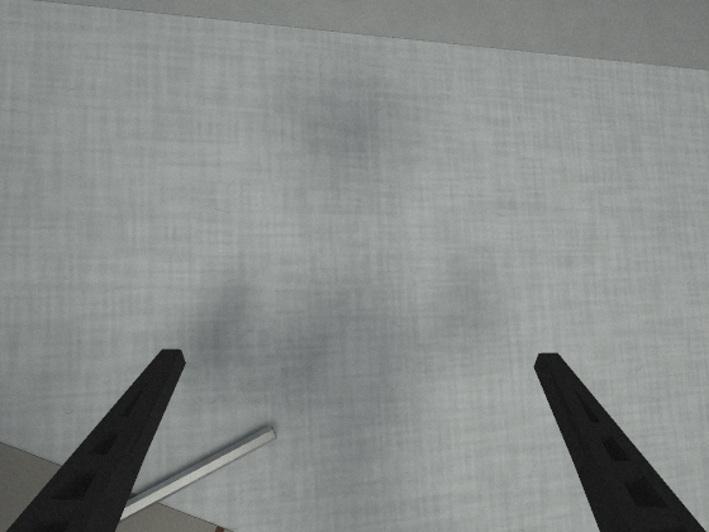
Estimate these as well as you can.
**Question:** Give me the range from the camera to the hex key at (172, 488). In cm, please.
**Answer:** 18.3 cm.

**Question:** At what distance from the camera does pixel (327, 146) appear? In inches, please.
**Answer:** 9.1 in.

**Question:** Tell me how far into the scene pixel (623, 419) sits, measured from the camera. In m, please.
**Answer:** 0.242 m.

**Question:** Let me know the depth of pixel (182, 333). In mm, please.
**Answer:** 201 mm.

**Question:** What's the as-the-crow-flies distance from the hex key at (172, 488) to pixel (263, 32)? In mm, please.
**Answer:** 228 mm.

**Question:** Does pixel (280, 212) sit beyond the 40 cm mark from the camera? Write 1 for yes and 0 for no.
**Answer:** 0

